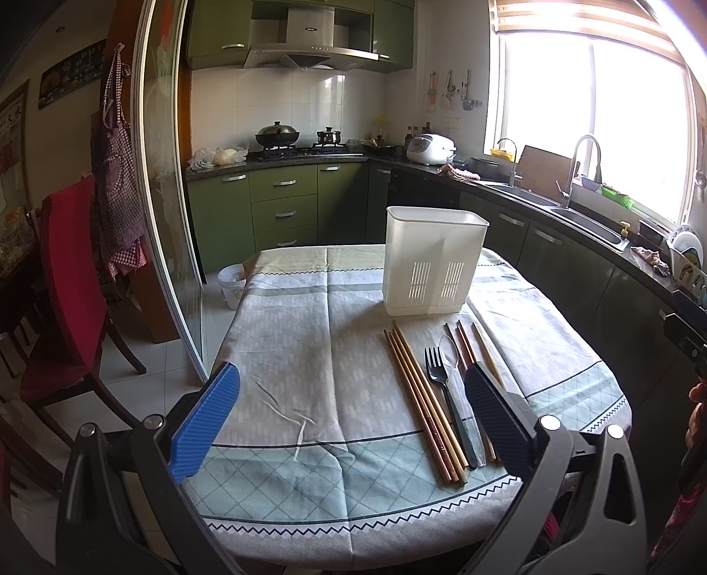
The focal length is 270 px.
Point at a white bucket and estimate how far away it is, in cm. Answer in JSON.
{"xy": [232, 278], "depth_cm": 158.2}
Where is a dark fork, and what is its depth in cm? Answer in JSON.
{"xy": [433, 360], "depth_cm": 34.0}
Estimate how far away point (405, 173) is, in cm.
149.4
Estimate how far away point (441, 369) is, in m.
0.324
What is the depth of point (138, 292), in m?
1.063
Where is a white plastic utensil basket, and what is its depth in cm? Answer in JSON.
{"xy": [433, 246], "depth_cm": 35.2}
